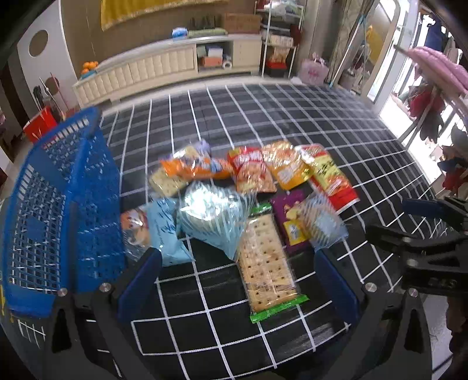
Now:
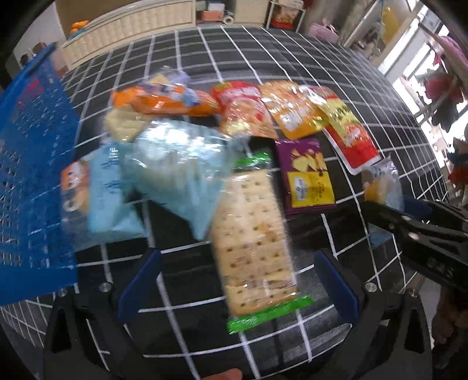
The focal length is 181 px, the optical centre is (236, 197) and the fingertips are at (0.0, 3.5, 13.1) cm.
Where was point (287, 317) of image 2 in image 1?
[291, 311]
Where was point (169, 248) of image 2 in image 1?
[208, 269]
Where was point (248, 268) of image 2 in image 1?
[261, 277]
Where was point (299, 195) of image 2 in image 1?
[294, 236]
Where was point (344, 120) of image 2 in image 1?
[327, 174]
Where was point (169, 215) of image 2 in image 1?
[208, 247]
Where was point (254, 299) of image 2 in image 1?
[267, 298]
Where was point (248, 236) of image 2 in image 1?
[260, 257]
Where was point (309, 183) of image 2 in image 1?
[299, 226]
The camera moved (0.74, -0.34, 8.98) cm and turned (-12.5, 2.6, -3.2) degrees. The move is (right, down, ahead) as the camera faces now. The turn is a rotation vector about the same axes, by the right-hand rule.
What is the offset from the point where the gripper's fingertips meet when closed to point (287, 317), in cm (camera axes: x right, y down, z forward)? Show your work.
Match in image 1: (291, 311)
Lens distortion: too large to triangulate
Depth by eye ≈ 14.1 cm
Right of the camera ≈ 4.8 cm
Down from the camera ≈ 11.5 cm
Offset = (right, down, depth) − fingertips = (4.8, 11.5, 14.1) − (0.0, 3.5, 13.1) = (4.8, 8.0, 1.0) cm
If I closed now, would that point be between the fingertips? no
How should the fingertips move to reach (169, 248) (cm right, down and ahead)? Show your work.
Match in image 1: (208, 269)
Lens distortion: small
Without the rotation = (208, 269) rotated by (12.5, -2.6, 3.2) degrees = (199, 225)
Shift in x = 199 − 169 = 30 px
Pixels from centre = 199 − 236 = -37 px
Depth = (focal length × move right − pixels from centre × move ahead) ÷ shift = (181 × 0.74 − (-37) × 8.98) ÷ 30 = (133.94 − (-332.26)) ÷ 30 = 466.2 ÷ 30 = 15.5 cm
Right of the camera ≈ -6.2 cm
Down from the camera ≈ 4.7 cm
Offset = (right, down, depth) − fingertips = (-6.2, 4.7, 15.5) − (0.0, 3.5, 13.1) = (-6.2, 1.2, 2.4) cm
If I closed now, would that point be between the fingertips? no
